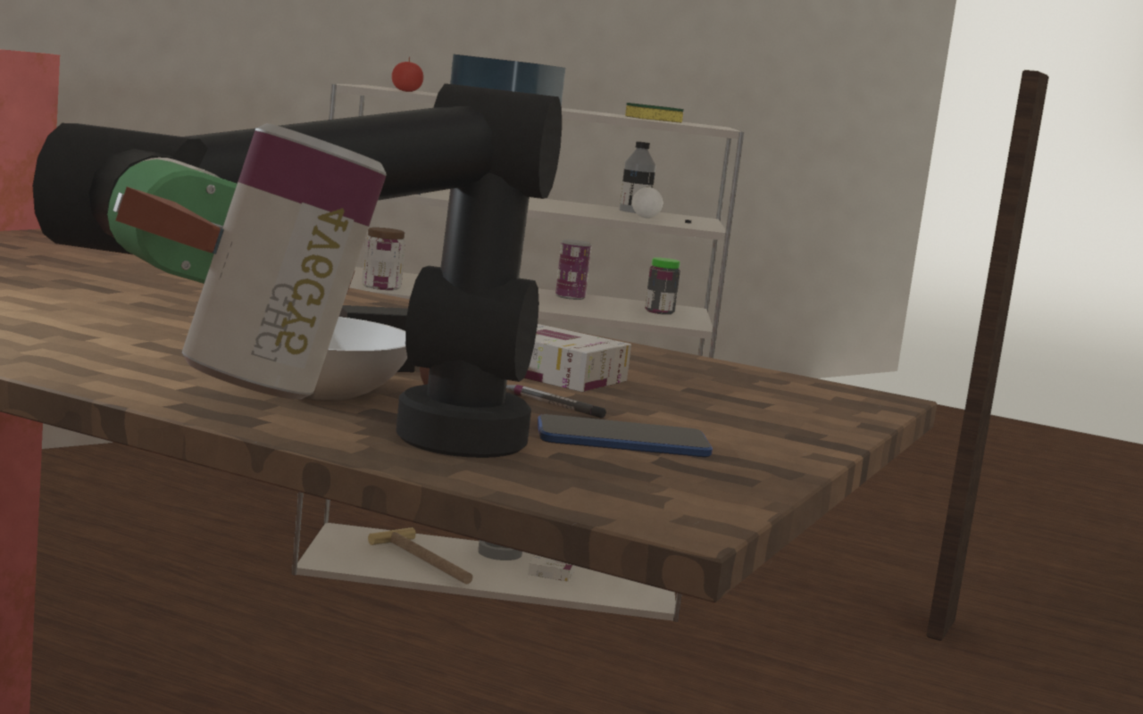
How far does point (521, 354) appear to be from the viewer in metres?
1.109

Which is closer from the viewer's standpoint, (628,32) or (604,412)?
(604,412)

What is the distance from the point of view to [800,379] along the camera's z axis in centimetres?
156.9

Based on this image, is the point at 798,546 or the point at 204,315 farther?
the point at 798,546

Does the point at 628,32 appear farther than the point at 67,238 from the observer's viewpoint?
Yes

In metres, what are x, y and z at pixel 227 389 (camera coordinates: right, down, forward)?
(-0.293, 0.028, 1.224)

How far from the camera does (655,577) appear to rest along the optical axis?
944 millimetres

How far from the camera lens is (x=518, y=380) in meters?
1.115

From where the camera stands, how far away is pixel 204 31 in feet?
12.232

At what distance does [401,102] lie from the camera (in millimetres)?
4193

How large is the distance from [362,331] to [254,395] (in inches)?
5.57

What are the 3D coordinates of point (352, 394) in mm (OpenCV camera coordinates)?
(-187, 32, 1226)

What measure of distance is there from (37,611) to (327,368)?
173.3 cm

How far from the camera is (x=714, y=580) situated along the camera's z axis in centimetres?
92.7

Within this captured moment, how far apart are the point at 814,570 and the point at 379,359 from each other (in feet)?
7.836

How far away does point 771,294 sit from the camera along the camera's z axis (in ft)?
18.226

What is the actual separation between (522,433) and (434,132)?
243mm

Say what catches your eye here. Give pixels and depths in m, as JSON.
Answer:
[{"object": "can", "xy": [283, 263], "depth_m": 0.672}]
